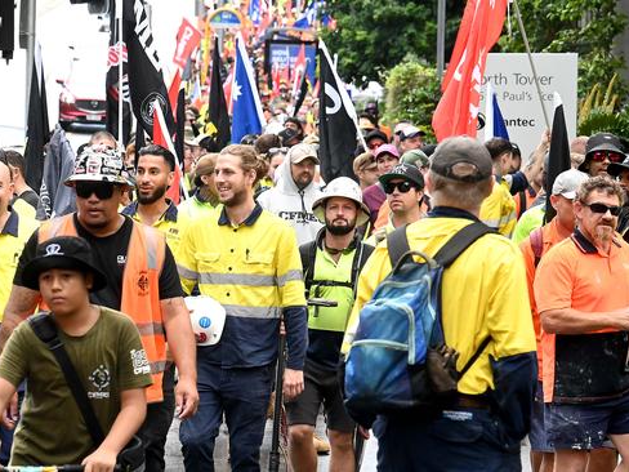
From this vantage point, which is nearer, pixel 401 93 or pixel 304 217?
pixel 304 217

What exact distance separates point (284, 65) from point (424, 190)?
124 ft

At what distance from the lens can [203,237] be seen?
994 centimetres

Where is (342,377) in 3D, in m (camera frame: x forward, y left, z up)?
(6.60, -0.10, -0.52)

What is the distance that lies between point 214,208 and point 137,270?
351 centimetres

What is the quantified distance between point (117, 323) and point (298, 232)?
6470 millimetres

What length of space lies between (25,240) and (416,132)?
31.9 ft

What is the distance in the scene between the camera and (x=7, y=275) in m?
9.32

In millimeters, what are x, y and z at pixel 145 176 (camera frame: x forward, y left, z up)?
(10560, 1006, 356)

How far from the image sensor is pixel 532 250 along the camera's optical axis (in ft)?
32.1

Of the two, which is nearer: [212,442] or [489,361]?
[489,361]

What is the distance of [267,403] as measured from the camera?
32.3 feet

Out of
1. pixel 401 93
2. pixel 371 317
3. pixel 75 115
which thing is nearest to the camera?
pixel 371 317

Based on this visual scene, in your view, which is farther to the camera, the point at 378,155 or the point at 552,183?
the point at 378,155

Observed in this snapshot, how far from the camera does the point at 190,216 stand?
11.0 meters

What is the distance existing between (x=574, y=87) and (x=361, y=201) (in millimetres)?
7526

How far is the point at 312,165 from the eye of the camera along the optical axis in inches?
532

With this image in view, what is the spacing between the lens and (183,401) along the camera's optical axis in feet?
26.7

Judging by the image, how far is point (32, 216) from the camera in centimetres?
1085

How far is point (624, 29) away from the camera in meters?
29.7

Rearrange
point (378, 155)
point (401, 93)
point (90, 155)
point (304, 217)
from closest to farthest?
point (90, 155) → point (304, 217) → point (378, 155) → point (401, 93)

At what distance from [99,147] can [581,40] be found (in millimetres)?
21915

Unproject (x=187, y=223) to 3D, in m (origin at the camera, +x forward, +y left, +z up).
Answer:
(10.09, 0.72, 0.07)
